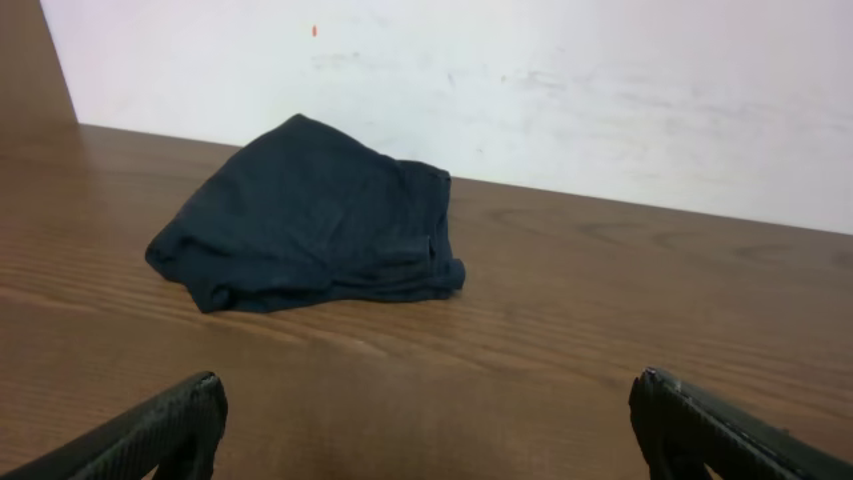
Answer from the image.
<question>Forward gap along the tool axis between gripper tips and the navy garment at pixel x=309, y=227?</question>
<answer>29.7 cm.</answer>
<question>what's the side-to-side gap from the fingers to the navy garment</question>
<answer>11.2 cm to the left.</answer>
